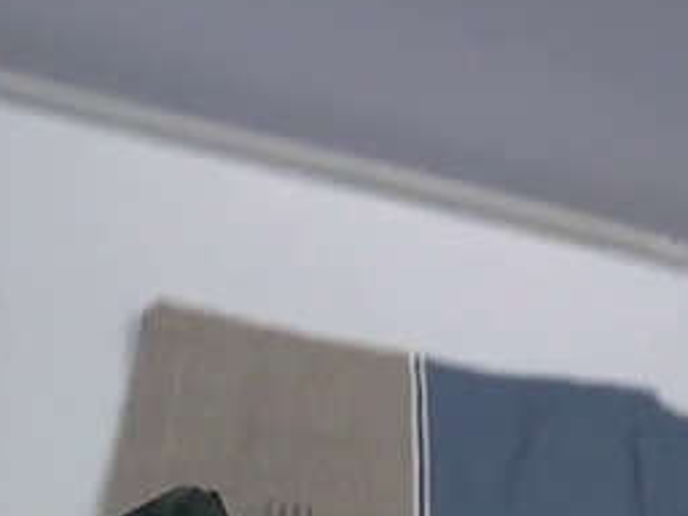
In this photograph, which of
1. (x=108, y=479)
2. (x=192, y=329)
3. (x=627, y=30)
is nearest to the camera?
(x=108, y=479)

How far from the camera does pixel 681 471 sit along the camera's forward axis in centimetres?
56.6

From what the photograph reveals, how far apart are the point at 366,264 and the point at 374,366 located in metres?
0.078

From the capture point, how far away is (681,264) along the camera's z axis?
2.314 ft

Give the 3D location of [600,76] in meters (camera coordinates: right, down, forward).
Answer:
(0.155, -0.110, 0.635)

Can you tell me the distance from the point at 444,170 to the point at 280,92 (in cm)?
11.3

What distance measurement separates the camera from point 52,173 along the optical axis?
2.050ft

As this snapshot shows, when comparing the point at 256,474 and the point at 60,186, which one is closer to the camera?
the point at 256,474

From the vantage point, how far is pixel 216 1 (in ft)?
2.065

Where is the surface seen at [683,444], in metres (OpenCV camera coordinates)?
(0.195, 0.107, 0.581)

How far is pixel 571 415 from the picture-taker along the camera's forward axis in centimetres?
57.7

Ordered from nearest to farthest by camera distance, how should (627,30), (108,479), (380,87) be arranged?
(108,479) → (627,30) → (380,87)

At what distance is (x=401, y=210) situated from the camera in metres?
0.671

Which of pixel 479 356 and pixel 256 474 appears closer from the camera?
pixel 256 474

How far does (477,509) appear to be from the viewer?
52.1 cm

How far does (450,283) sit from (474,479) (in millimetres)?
142

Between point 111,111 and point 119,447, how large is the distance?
23.9 cm

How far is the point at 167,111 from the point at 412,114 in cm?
14.7

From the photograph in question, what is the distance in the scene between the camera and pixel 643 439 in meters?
0.577

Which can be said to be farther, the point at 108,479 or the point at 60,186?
the point at 60,186

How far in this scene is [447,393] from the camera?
0.572 meters

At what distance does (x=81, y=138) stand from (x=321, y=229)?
142 mm

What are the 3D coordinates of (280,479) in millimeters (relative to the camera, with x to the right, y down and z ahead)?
(-30, 107, 513)
